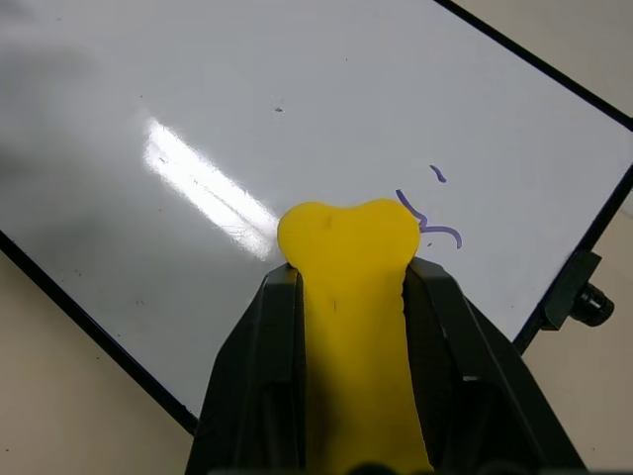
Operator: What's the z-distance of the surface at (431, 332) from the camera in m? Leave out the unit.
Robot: 0.074
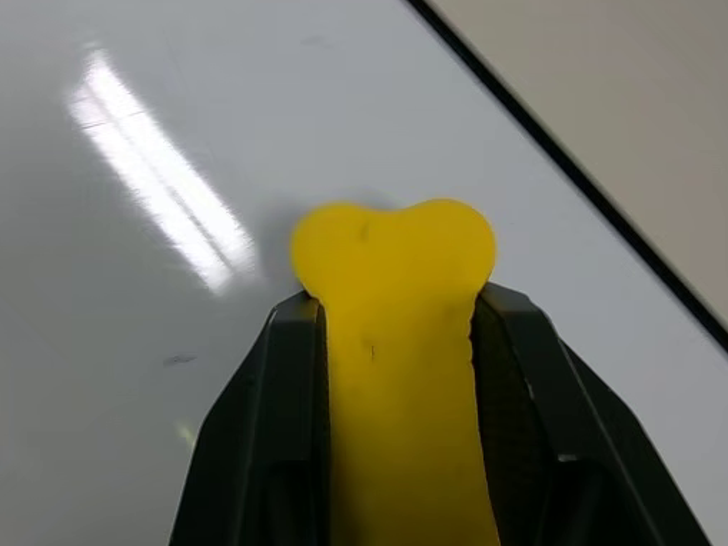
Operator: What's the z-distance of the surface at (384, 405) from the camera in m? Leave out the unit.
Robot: 0.086
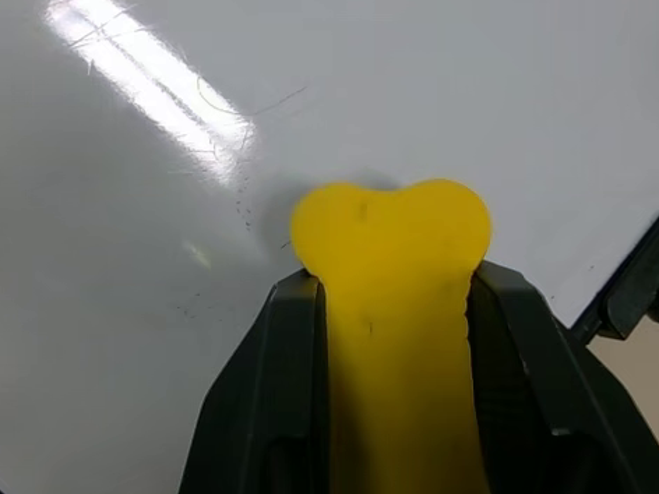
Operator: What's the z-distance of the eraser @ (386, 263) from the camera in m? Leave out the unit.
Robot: 0.093
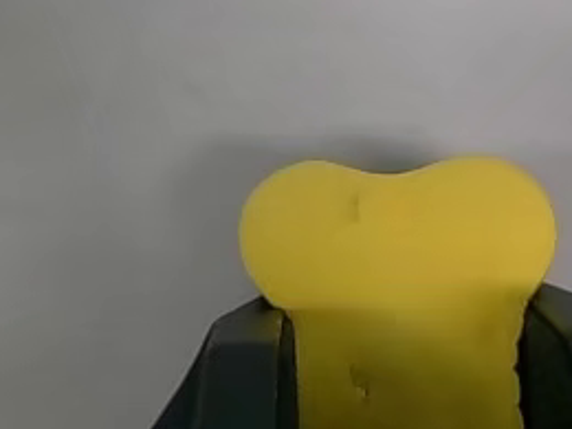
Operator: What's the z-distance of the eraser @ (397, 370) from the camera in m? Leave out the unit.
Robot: 0.087
